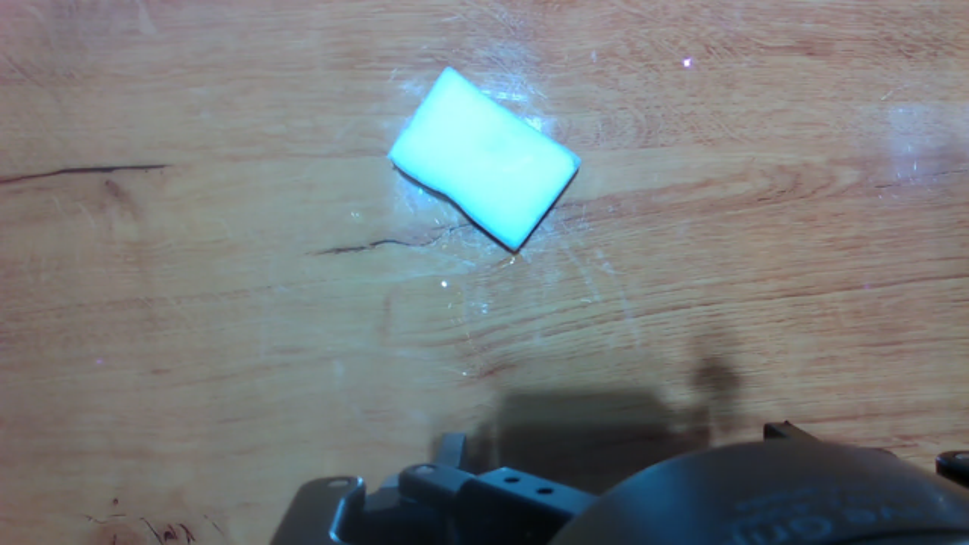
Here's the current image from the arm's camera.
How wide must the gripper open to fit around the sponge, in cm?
approx. 6.0 cm
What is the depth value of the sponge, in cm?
approx. 39.8 cm
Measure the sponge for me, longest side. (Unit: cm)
approx. 9.4 cm
